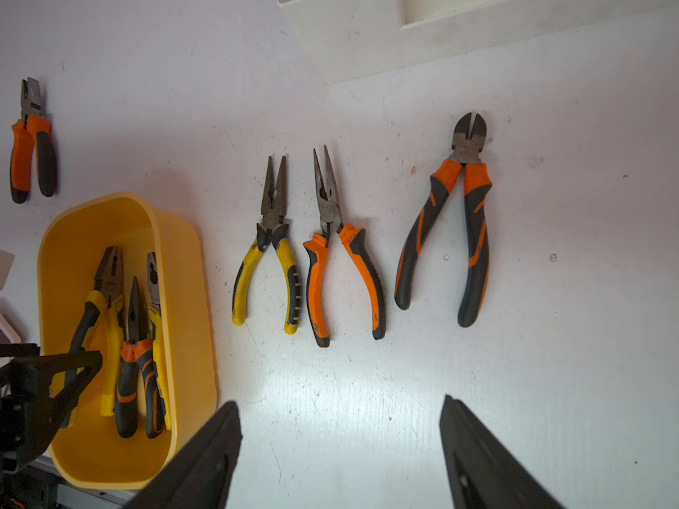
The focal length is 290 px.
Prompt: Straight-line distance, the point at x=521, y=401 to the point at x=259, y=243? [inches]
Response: 10.3 in

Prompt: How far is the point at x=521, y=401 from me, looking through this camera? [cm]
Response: 22.1 cm

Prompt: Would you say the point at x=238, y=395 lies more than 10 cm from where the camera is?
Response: yes

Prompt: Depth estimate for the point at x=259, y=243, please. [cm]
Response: 28.4 cm

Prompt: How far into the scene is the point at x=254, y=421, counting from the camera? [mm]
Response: 290 mm

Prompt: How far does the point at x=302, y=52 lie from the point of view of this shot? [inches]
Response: 11.7 in

